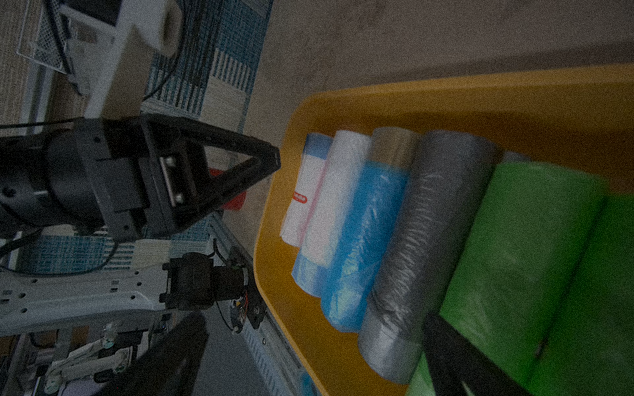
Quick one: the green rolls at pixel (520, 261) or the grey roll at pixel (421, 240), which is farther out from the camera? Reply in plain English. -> The grey roll is deeper.
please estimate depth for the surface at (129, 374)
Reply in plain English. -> I'd say 6.2 cm.
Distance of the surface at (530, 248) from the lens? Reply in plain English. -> It's roughly 10.2 cm from the lens.
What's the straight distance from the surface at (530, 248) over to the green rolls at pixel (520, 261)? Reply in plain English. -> My estimate is 0.7 cm.
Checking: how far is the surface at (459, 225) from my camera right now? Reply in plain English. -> Depth: 13.0 cm.
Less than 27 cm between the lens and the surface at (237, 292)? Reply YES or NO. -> NO.
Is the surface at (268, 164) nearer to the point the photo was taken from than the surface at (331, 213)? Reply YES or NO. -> YES.
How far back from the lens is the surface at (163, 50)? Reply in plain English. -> Roughly 14.7 cm from the viewpoint.
